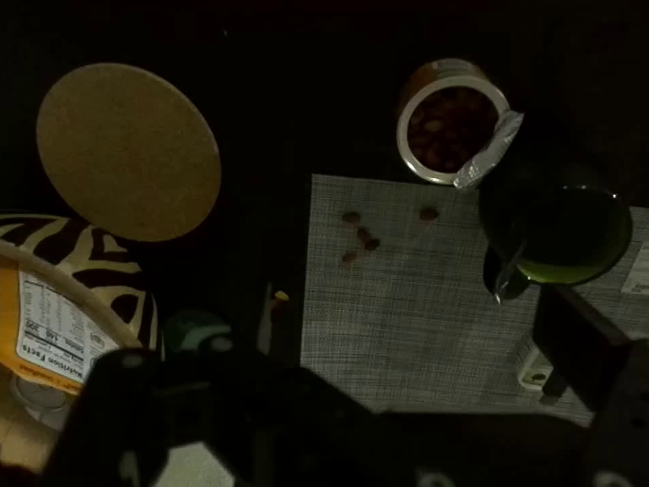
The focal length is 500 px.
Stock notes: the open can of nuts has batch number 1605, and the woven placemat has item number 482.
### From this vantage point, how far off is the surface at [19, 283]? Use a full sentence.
From where the picture was taken, the surface at [19, 283] is about 36.5 cm away.

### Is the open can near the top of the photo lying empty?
No, it has nuts in it.

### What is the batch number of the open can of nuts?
The open can of nuts has batch number 1605.

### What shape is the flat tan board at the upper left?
Round

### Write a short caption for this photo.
Almonds on a placemat in dim light

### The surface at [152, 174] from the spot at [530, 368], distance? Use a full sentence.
The Euclidean distance from the surface at [152, 174] to the spot at [530, 368] measures 44.9 cm.

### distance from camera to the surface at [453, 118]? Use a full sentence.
Measured from the camera, the surface at [453, 118] is 41.4 cm away.

